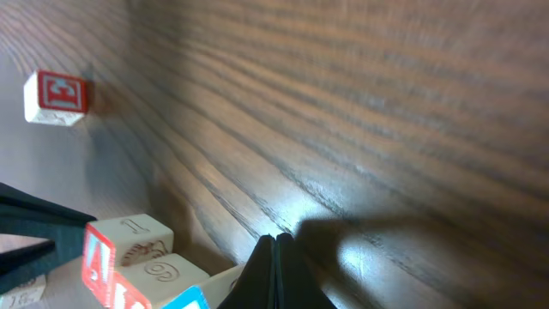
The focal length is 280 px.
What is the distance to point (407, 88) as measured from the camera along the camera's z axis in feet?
0.263

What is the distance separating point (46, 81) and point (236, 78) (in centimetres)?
16.6

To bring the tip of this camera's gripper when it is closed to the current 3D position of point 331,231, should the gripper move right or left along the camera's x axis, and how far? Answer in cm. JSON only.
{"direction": "right", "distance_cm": 2.0}

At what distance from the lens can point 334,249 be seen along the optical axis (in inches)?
3.62

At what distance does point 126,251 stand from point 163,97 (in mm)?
81

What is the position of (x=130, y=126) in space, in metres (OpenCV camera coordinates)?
(-0.088, -0.017, 0.173)

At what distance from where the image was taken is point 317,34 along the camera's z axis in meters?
0.098

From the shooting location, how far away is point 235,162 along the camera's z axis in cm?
11.9

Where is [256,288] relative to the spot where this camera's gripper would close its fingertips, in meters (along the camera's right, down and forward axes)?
(-0.003, -0.004, -0.032)

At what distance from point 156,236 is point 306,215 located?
0.268 feet

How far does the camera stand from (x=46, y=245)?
0.465 ft

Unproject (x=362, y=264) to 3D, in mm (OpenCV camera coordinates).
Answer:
(28, 35, 86)

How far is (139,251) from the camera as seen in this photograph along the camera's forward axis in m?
0.129

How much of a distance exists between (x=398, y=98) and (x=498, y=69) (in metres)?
0.024

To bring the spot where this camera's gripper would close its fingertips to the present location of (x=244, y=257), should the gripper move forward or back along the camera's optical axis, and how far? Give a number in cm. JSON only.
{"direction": "forward", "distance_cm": 2.0}

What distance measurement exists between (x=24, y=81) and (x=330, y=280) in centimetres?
40.3

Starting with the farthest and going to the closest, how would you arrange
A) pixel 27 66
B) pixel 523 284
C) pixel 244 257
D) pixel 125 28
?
pixel 27 66
pixel 125 28
pixel 244 257
pixel 523 284

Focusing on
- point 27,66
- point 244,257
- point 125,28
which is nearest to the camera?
point 244,257

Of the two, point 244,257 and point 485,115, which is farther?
point 244,257

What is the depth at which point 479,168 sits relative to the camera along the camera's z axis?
0.070m

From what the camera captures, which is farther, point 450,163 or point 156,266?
point 156,266

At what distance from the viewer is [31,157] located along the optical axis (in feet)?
0.984

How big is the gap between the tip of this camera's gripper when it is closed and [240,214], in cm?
2.7

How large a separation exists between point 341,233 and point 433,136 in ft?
0.133

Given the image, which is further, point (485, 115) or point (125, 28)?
point (125, 28)

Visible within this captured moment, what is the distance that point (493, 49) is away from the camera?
69 mm

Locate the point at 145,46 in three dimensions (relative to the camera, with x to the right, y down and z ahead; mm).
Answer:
(-76, -64, 165)
